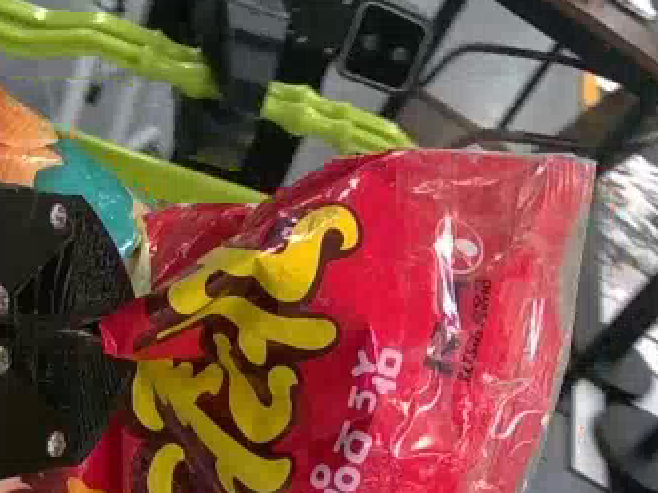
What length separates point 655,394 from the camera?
2296 mm

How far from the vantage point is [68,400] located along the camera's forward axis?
146mm

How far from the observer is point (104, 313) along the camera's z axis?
0.158m

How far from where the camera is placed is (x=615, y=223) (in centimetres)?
319.5

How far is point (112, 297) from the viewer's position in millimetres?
160

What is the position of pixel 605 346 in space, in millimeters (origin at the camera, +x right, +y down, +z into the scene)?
(749, 272, 2058)

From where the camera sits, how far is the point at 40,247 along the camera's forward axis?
14.3 cm

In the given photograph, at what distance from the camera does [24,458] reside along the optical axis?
136 millimetres

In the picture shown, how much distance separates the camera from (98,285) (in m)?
0.155

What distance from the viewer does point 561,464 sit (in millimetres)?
1878

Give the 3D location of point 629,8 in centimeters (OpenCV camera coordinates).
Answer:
(47.7, -37.7, 124.5)
